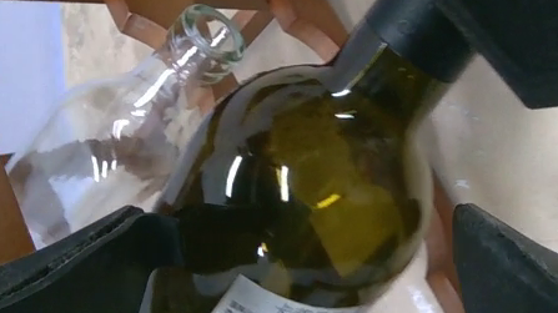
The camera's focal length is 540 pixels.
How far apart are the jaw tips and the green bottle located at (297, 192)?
Around 2.2 centimeters
